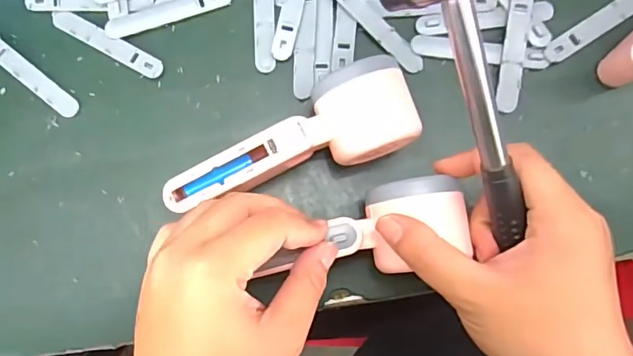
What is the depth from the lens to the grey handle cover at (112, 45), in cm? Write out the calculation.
Edges: (52, 13), (162, 73)
True size parallel to the image plane ≈ 9.3 cm
Size in the image = sqrt((162 - 52)^2 + (73 - 13)^2) = 125 px
Focal length ≈ 490 px
Distance from the camera = focal length * true size / size in the image = 490 * 9.3 / 125 = 36.5 cm
